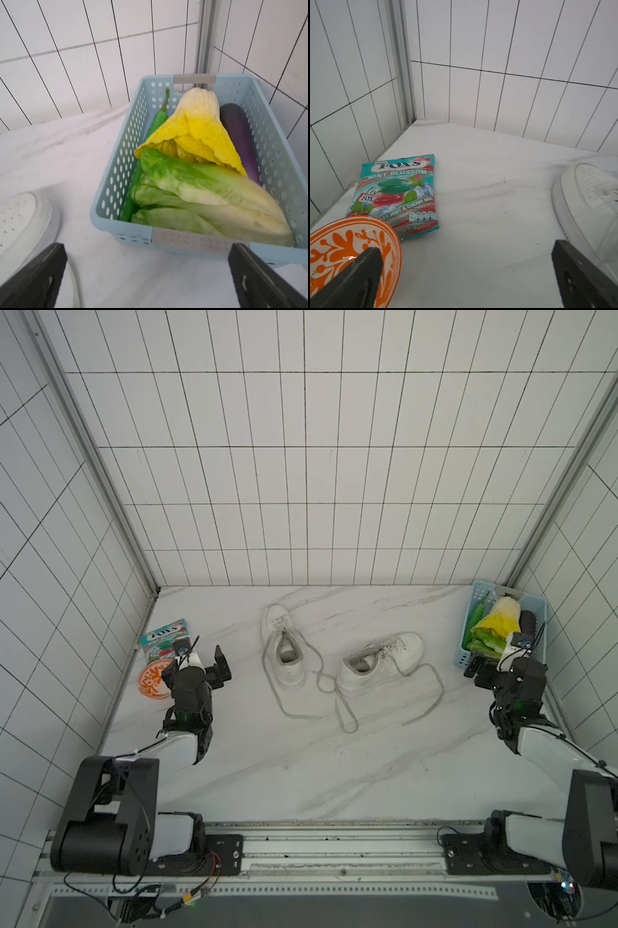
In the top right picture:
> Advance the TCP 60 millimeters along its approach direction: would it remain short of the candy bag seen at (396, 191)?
Yep.
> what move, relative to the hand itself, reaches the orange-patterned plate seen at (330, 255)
136 millimeters to the left; 85 millimeters down; 57 millimeters forward.
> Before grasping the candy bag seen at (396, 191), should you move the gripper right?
Nope.
